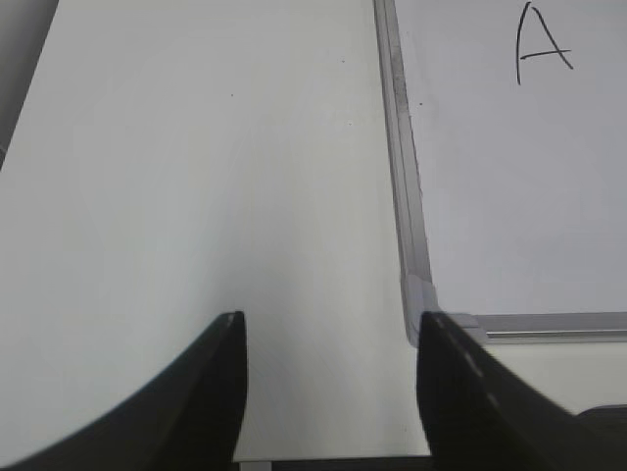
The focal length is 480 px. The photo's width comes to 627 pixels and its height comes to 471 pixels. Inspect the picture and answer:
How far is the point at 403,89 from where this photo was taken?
0.44 m

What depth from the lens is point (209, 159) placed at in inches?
16.50

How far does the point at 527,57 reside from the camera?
450 mm

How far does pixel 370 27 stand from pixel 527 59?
151 millimetres

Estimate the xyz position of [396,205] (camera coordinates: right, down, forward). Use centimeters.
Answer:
(6.6, -1.1, 38.5)

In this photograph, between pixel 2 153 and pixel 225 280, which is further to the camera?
pixel 2 153

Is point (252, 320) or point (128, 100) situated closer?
point (252, 320)

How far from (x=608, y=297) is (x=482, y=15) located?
295mm

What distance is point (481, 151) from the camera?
0.40m

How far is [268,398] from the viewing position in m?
0.32

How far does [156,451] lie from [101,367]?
1.010 ft

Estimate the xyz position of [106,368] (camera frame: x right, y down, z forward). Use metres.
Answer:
(-0.143, 0.103, 0.336)

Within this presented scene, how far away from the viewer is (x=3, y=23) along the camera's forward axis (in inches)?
19.62

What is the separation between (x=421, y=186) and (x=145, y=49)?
1.021ft

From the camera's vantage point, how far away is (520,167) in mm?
394

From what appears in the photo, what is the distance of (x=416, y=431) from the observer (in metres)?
0.31

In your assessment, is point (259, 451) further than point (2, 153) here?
No

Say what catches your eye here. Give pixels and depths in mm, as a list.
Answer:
- tabletop (197, 177): 411 mm
